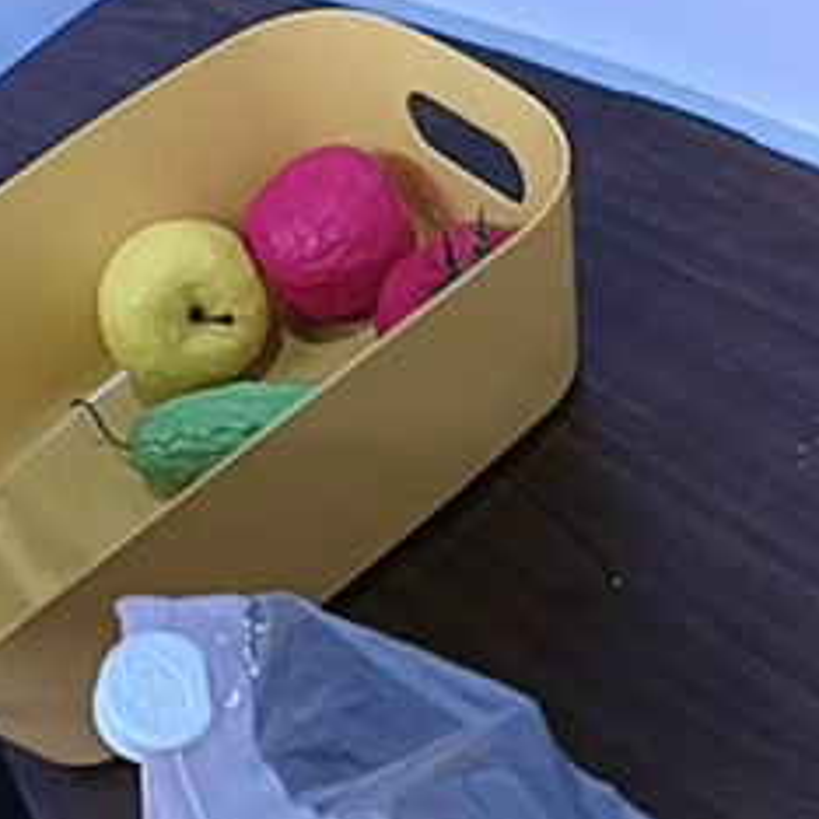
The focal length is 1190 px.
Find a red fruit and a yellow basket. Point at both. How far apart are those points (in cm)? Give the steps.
Red fruit: pixel (330, 225), depth ≈ 47.7 cm
Yellow basket: pixel (36, 526), depth ≈ 49.7 cm
Difference in the image plane ≈ 18.6 cm
Depth difference = 49.7 - 47.7 = 2.0 cm
Straight-line distance = √(difference in the image plane² + depth difference²) = √(18.6² + 2.0²) = 18.7 cm
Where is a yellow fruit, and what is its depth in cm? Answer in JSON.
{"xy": [183, 306], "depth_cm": 47.4}
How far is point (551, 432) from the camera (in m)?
0.48
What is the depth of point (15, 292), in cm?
47.6
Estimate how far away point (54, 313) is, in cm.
49.6
